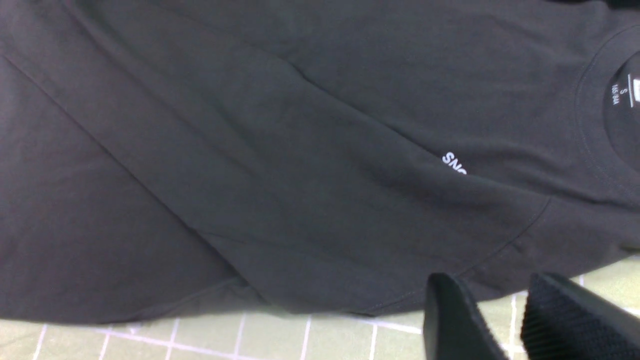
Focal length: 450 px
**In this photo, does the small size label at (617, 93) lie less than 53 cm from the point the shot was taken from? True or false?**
true

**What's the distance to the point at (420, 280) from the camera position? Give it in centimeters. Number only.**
33.8

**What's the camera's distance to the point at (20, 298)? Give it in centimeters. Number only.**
34.2

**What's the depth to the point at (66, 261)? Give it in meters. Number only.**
0.349

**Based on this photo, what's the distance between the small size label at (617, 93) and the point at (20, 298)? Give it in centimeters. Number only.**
50.1

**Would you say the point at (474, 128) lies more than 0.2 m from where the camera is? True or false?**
true

